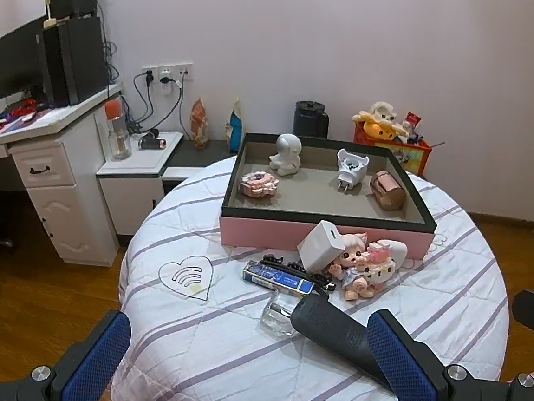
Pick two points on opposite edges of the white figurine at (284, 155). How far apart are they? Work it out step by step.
True size: about 7.4 cm
Endpoints: (284, 176), (286, 134)
Size in the image = sqrt((286 - 284)^2 + (176 - 134)^2) = 42 px
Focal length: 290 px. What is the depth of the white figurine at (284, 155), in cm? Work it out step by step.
Distance = focal length * true size / size in the image = 290 * 7.4 / 42 = 51.1 cm
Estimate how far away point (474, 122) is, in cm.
113.3
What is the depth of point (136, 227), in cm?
128.7
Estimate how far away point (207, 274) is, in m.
0.33
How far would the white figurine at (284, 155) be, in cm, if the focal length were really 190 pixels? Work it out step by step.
Distance = focal length * true size / size in the image = 190 * 7.4 / 42 = 33.5 cm
